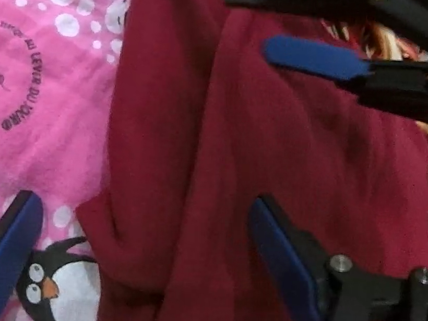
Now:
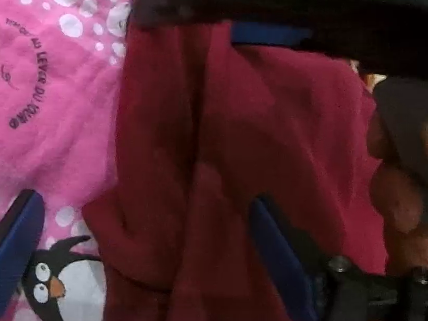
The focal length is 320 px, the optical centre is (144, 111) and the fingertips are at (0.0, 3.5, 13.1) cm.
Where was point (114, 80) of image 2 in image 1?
[111, 78]
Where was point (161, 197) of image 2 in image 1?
[157, 197]
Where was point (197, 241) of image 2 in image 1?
[195, 246]
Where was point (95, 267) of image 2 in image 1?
[90, 268]
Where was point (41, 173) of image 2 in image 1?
[36, 173]
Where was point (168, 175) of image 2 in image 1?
[166, 174]
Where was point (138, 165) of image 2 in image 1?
[133, 164]
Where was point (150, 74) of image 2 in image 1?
[148, 71]
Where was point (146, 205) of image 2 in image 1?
[141, 208]
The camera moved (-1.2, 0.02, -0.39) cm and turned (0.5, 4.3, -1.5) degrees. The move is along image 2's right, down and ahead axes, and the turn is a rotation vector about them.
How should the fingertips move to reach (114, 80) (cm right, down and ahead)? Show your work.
Same point in image 1: (111, 78)
Lens distortion: small
With the camera's turn undone = (111, 78) rotated by (-0.5, -4.3, 1.5) degrees = (87, 79)
Shift in x = 87 - 114 = -27 px
Pixels from centre = 87 - 144 = -57 px
Depth = (focal length · move right - pixels from centre · move ahead) / shift = (320 · (-1.2) - (-57) · (-0.39)) / (-27) = (-384 - 22.23) / (-27) = -406.23 / (-27) = 15.0 cm
Right of the camera = (x - centre x) · depth / focal length = (114 - 144) · 15.0 / 320 = -1.4 cm
Down from the camera = (y - centre y) · depth / focal length = (80 - 111) · 15.0 / 320 = -1.5 cm
Offset = (right, down, depth) - fingertips = (-1.4, -1.5, 15.0) - (0.0, 3.5, 13.1) = (-1.4, -5.0, 1.9) cm
Would the fingertips close on that exact spot? no
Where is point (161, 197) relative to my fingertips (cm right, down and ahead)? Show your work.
Same point in image 1: (157, 197)
Lens distortion: small
With the camera's turn undone = (157, 197) rotated by (-0.5, -4.3, 1.5) degrees = (131, 200)
Shift in x = 131 - 161 = -30 px
Pixels from centre = 131 - 144 = -13 px
Depth = (focal length · move right - pixels from centre · move ahead) / shift = (320 · (-1.2) - (-13) · (-0.39)) / (-30) = (-384 - 5.07) / (-30) = -389.07 / (-30) = 13.0 cm
Right of the camera = (x - centre x) · depth / focal length = (161 - 144) · 13.0 / 320 = 0.7 cm
Down from the camera = (y - centre y) · depth / focal length = (197 - 111) · 13.0 / 320 = 3.5 cm
Offset = (right, down, depth) - fingertips = (0.7, 3.5, 13.0) - (0.0, 3.5, 13.1) = (0.7, 0.0, -0.1) cm
Would the fingertips close on that exact spot? yes
